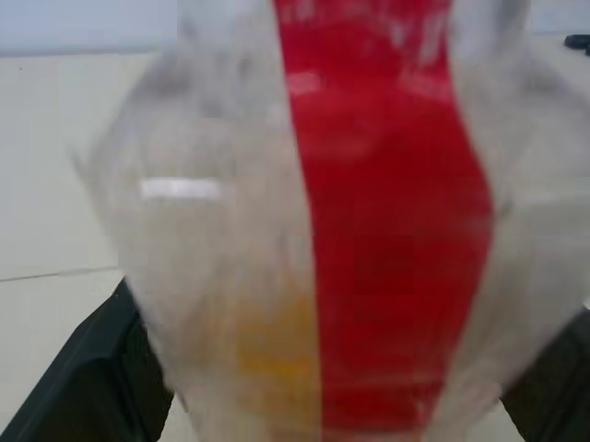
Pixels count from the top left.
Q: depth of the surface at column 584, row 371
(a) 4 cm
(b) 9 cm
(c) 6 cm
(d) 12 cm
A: c
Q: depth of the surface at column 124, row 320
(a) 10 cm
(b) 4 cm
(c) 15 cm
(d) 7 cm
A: d
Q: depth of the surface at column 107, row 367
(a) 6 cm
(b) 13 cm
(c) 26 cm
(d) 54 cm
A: a
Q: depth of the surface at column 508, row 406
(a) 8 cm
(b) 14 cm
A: a
